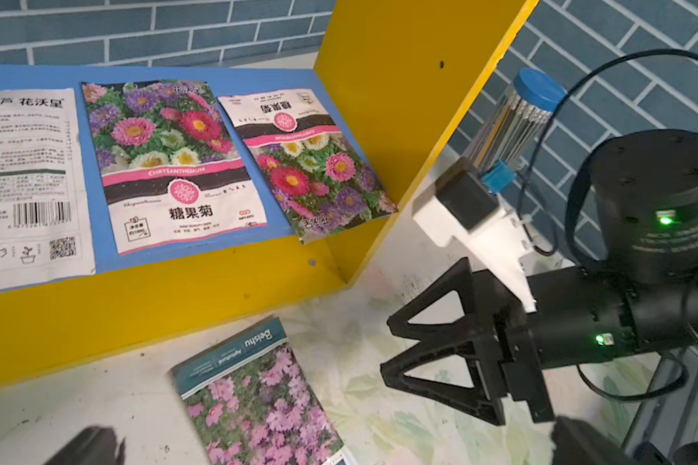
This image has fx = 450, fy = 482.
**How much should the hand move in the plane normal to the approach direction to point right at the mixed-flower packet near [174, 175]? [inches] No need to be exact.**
Move 5 inches left and 3 inches down.

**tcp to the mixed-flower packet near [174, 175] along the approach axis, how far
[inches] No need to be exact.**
10 inches in the pointing direction.

